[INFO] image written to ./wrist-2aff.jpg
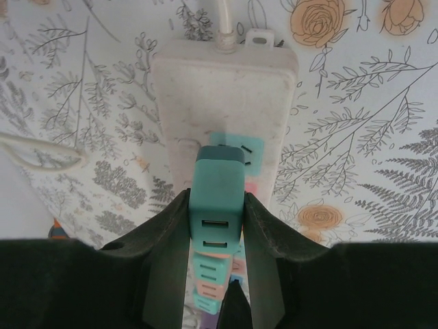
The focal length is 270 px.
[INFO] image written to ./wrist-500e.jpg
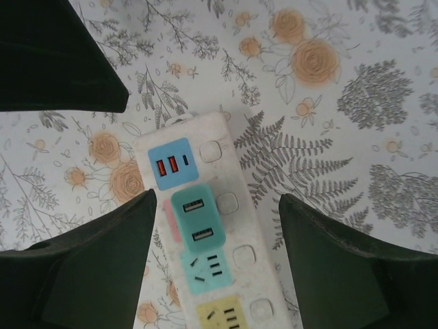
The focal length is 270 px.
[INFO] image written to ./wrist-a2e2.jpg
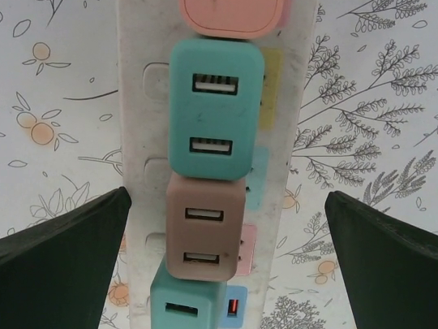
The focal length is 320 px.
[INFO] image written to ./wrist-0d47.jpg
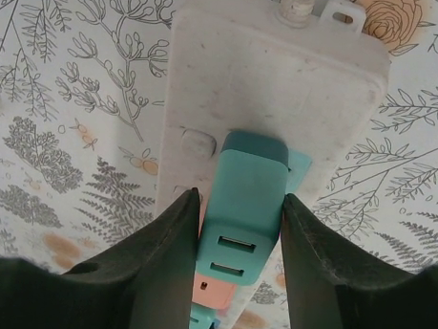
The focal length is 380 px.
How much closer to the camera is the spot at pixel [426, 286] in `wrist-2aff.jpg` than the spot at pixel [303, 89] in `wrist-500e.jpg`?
20.5 cm.
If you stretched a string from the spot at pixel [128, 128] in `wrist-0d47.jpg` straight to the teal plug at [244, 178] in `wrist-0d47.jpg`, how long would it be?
11.0 cm.
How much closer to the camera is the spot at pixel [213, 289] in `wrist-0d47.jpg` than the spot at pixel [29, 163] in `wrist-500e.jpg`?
8.6 cm.
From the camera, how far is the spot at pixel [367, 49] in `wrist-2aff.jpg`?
14.3 cm.
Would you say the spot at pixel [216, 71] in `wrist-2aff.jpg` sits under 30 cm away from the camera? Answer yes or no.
Yes.
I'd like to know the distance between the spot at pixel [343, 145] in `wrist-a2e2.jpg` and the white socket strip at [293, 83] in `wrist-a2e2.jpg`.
6.4 cm.
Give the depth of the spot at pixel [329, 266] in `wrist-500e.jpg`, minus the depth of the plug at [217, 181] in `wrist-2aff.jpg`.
-5.2 cm.
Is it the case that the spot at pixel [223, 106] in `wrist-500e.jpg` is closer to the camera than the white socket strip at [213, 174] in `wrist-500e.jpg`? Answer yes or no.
No.
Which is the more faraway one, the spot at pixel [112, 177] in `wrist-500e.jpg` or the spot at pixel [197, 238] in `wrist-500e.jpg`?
The spot at pixel [112, 177] in `wrist-500e.jpg`.
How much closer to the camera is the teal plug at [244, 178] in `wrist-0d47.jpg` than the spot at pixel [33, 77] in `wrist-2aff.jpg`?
7.0 cm.
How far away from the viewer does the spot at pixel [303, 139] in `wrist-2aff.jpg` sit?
19.3 cm.
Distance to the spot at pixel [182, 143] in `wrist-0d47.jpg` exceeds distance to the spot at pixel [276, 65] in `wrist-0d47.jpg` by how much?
4.4 cm.
